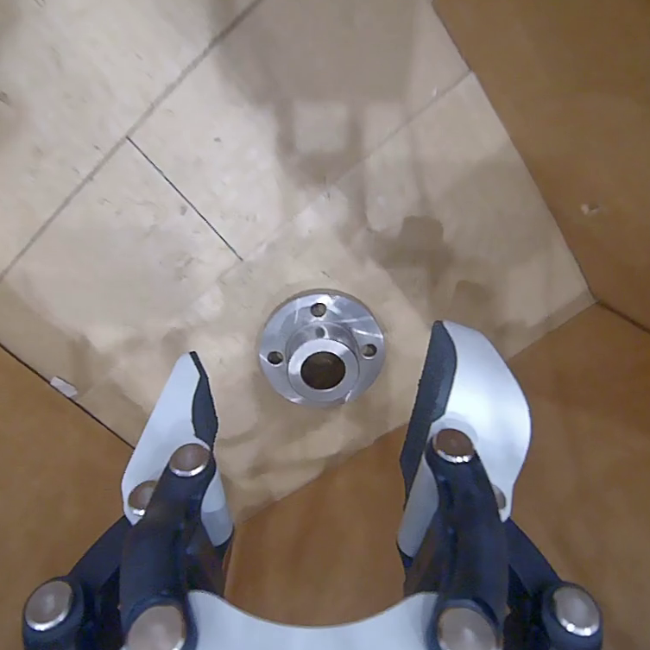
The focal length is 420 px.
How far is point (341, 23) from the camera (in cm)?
14.6
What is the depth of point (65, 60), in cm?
14.5
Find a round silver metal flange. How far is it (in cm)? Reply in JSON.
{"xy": [317, 361], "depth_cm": 19.3}
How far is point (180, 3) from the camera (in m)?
0.14
